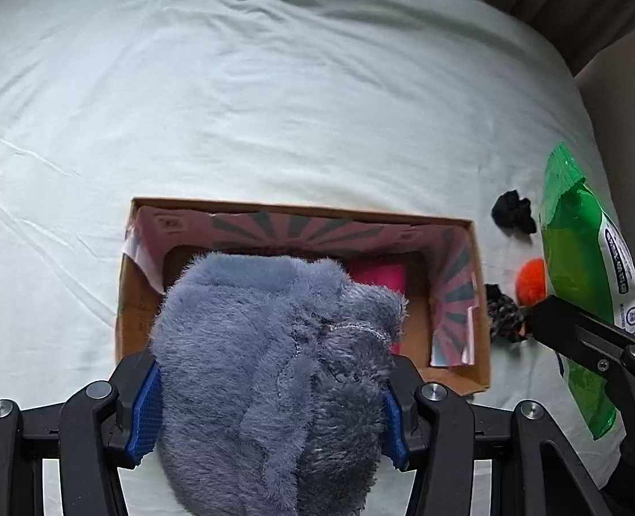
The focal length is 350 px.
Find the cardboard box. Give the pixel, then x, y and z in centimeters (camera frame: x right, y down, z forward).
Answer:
(478, 284), at (15.3, 2.6, 30.8)

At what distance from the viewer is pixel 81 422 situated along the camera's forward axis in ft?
0.191

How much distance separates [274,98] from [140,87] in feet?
0.564

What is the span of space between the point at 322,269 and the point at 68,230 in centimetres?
33.2

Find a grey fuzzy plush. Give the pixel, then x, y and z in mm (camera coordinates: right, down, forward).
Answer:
(278, 387), at (-9, 31, 80)

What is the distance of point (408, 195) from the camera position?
41.9 centimetres

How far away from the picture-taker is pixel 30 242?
0.287 m

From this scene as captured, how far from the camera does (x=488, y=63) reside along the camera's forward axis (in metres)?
0.527

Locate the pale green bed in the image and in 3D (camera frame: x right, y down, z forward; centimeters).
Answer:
[39,112], at (-35.0, -18.3, 31.7)

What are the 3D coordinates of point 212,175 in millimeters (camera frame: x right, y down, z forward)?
(-112, -89, 362)

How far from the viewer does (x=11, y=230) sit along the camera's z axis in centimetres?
28.2

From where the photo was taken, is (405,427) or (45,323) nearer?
(405,427)

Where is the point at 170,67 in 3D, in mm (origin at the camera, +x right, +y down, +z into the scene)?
(-184, -247, 378)

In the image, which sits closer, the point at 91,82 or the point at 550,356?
the point at 91,82

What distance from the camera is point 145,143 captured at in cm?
34.8

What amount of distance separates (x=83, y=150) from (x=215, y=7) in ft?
0.973

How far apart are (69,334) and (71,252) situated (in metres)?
0.087

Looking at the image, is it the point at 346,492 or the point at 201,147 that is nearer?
the point at 346,492

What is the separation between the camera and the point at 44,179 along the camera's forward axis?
30.4 cm

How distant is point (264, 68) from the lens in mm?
411
